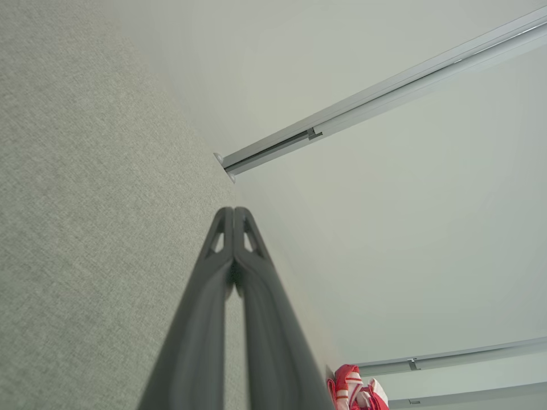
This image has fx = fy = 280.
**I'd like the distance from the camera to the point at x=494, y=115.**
The depth is 64.7 centimeters.

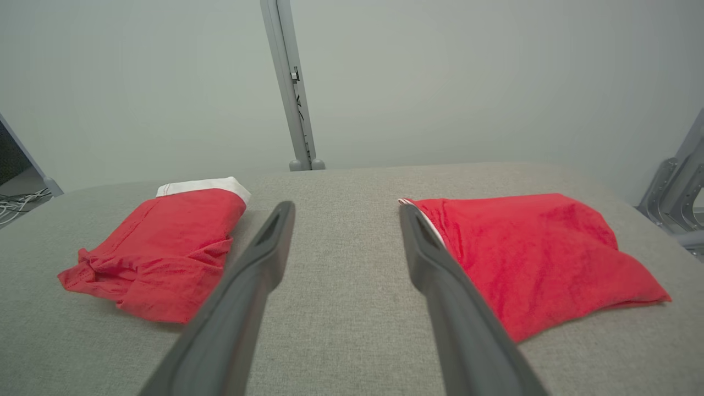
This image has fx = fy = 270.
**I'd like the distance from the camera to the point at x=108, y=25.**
The depth is 64.4 centimeters.

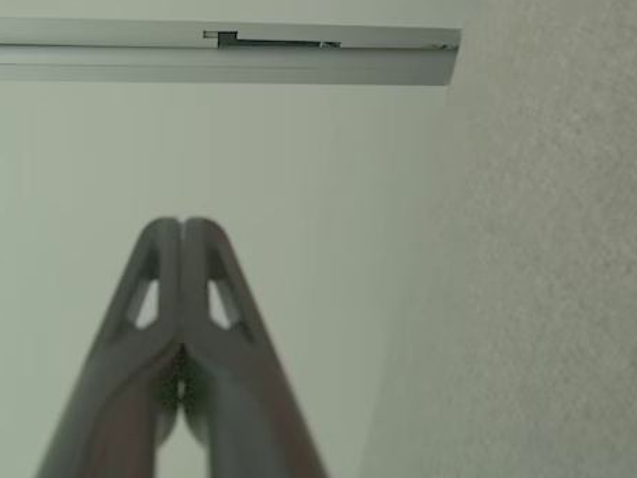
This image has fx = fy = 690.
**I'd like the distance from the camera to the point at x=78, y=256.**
The depth is 82.1 centimeters.

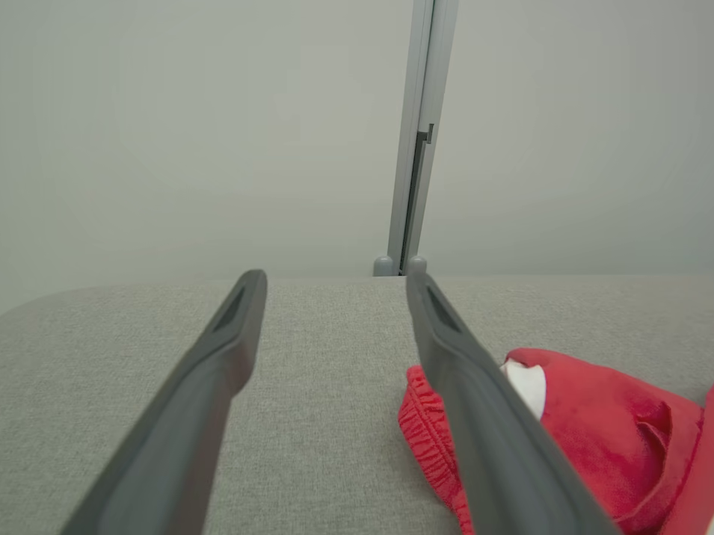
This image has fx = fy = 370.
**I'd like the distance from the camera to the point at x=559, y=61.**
The depth is 59.8 centimeters.

